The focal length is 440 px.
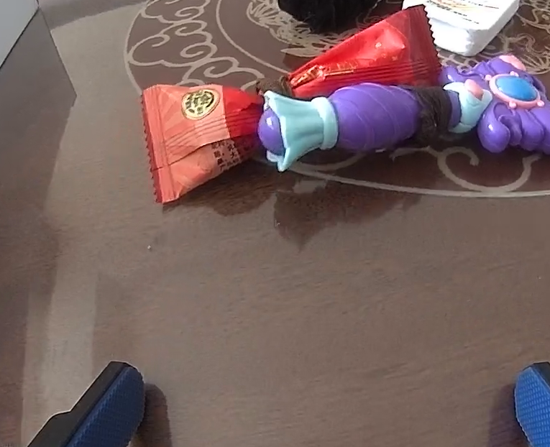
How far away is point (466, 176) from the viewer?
0.151m

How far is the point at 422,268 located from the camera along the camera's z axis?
131 millimetres

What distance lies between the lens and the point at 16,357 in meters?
0.126

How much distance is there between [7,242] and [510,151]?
0.204 meters

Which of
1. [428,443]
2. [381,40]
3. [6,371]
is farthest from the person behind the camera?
[381,40]

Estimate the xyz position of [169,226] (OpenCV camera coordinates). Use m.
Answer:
(-0.037, 0.001, 0.151)

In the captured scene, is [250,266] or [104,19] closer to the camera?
[250,266]

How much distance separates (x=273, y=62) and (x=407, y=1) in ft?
0.257

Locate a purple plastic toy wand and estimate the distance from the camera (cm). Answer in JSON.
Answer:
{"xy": [410, 116], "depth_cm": 13.7}

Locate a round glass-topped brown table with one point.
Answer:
(338, 317)

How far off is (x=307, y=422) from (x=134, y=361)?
0.053 m

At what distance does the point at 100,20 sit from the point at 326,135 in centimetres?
22.0

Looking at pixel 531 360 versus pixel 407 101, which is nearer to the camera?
pixel 531 360

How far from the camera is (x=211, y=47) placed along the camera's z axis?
220 millimetres

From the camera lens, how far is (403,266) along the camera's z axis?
0.132 metres

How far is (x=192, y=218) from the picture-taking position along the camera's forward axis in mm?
152

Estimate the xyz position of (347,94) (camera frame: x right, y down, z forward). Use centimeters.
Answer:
(2.2, -4.1, 13.5)

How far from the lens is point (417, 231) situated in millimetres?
139

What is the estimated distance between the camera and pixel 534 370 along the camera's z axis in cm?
9.4
